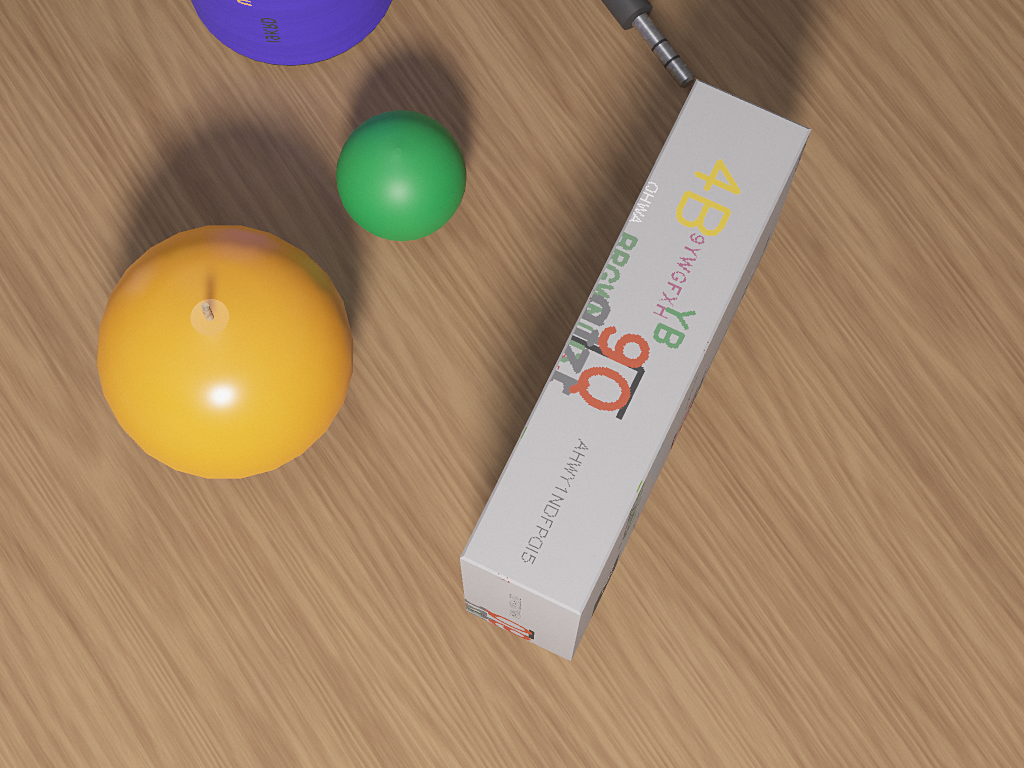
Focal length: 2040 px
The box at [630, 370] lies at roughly 0.579 m from the camera.
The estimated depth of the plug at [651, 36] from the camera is 0.698 m.
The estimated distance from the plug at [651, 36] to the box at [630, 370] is 0.166 m.
